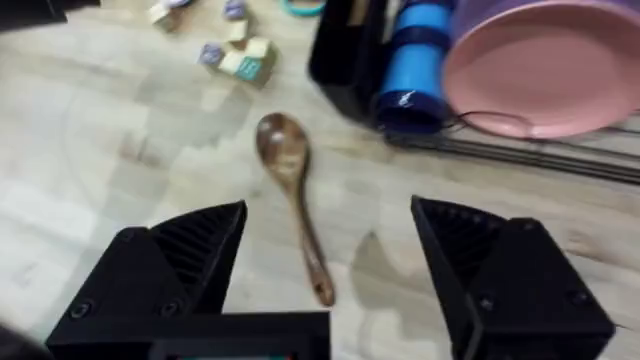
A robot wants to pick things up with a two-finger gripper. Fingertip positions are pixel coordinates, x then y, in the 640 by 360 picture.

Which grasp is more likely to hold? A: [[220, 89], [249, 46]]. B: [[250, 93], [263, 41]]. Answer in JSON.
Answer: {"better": "B", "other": "blocked"}

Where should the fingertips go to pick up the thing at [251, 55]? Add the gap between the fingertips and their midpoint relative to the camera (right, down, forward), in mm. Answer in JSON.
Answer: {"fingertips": [[244, 90], [278, 43]], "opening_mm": 85, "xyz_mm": [-92, -158, 535]}

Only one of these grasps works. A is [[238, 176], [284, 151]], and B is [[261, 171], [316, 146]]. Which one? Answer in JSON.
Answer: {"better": "B", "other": "finger_hits_object"}

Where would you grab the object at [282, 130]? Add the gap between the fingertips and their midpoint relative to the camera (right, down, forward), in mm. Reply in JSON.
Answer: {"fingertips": [[284, 213], [310, 200]], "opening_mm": 39, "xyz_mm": [-35, 42, 478]}

